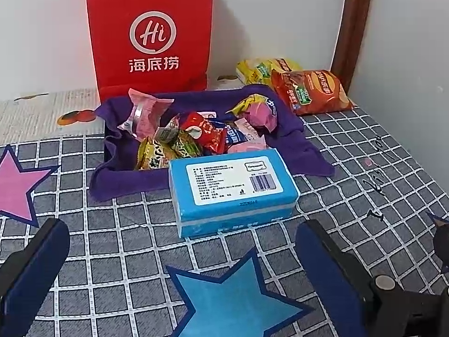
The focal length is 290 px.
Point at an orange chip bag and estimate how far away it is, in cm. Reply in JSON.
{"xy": [306, 93], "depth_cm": 57.0}
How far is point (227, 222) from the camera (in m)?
0.351
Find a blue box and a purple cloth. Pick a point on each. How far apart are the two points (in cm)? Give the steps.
Blue box: at (246, 188), depth ≈ 34.7 cm
Purple cloth: at (115, 178), depth ≈ 39.2 cm
Difference across the image ≈ 17.1 cm
Depth difference = 39.2 - 34.7 = 4.5 cm
Straight-line distance = √(difference across the image² + depth difference²) = √(17.1² + 4.5²) = 17.7 cm
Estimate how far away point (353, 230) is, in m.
0.356
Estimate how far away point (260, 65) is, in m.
0.641
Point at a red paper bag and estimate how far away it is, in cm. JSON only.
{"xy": [149, 16], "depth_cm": 47.8}
